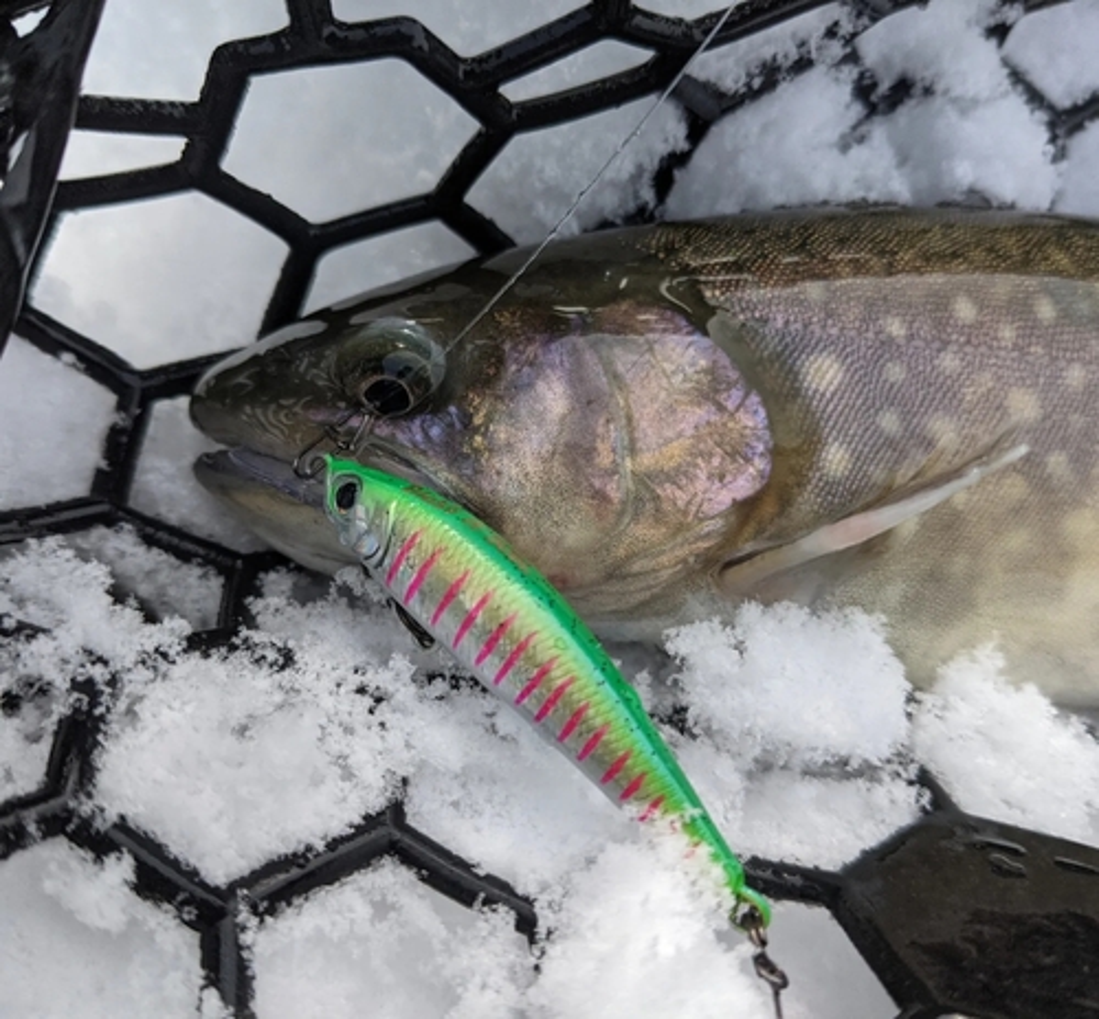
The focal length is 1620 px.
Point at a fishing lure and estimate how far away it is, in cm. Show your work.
Position in the image: (524, 651)
Edges: (335, 457), (770, 914)
Size in pixels = sqrt((770 - 335)**2 + (914 - 457)**2) = 631 px
Actual size ~ 7.3 cm
Depth = focal length * actual size / size in pixels = 1620 * 7.3 / 631 = 18.7 cm
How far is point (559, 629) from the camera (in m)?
0.186
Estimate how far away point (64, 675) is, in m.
0.208
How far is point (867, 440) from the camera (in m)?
0.216
